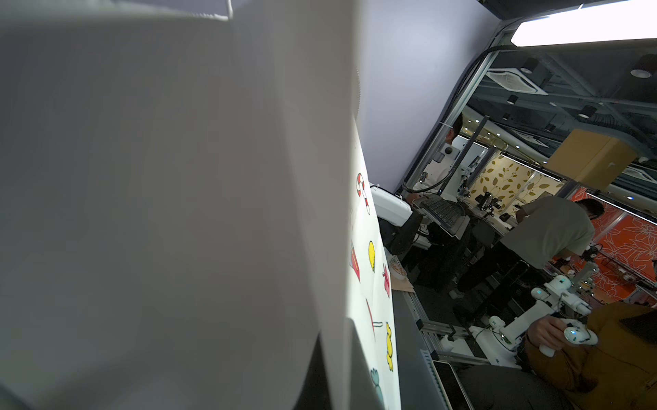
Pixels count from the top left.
Tell me the distance from the camera to pixel (x=422, y=131). (Unit: millimeters) Leave out the unit. -> 786
Pixel (x=356, y=354) and pixel (x=444, y=14): which of them is farther from the lens? -> pixel (x=444, y=14)
Next, the distance between pixel (x=434, y=271) and pixel (x=444, y=14). (Unit: millimeters) Leave out the unit. -> 1935
